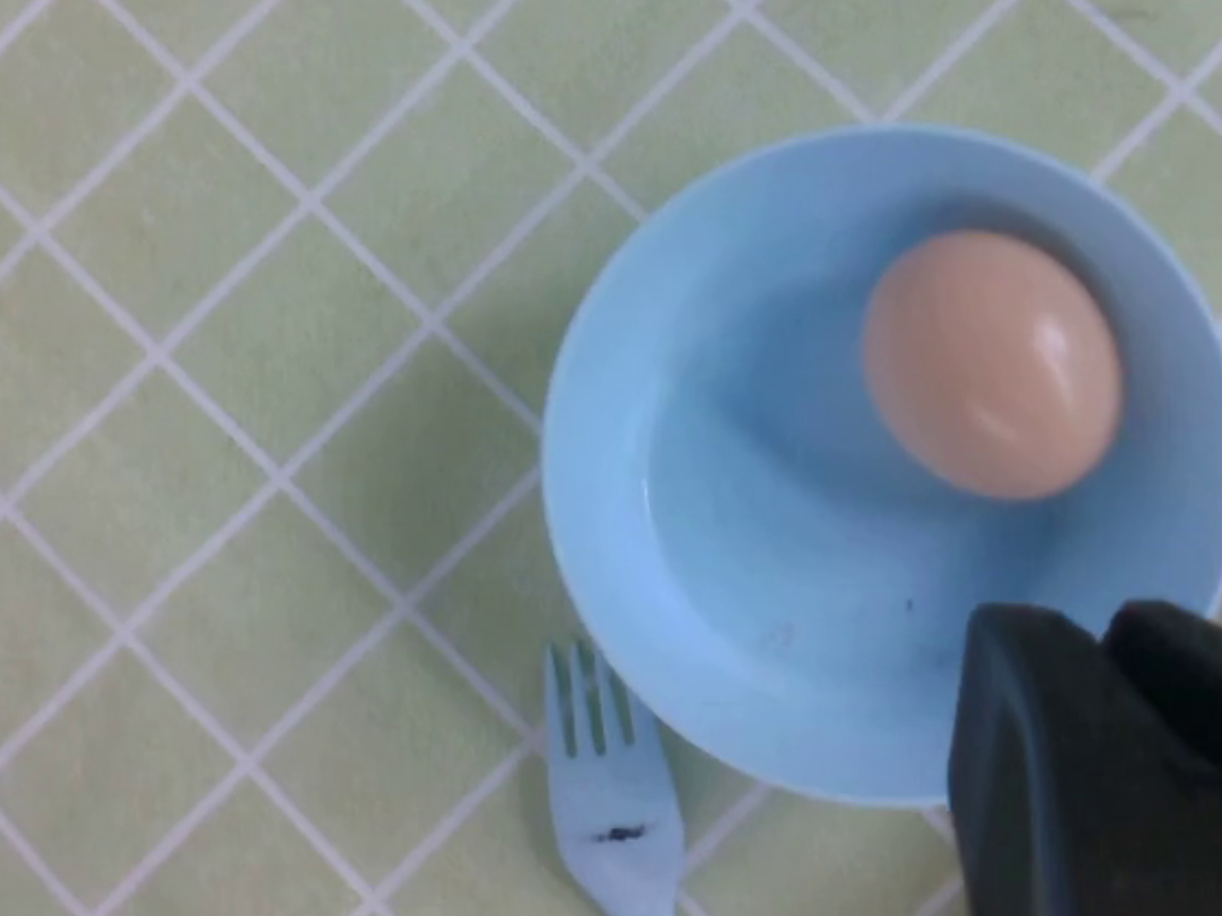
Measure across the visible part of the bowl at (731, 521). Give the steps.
Physical span ≈ 12.3 cm
Edges: (602, 646), (1163, 248)
Apparent span = √((1163 − 602)² + (646 − 248)²) = 688 px
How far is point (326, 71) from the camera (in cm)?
31.1
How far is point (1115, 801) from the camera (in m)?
0.079
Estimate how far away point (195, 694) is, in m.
0.298
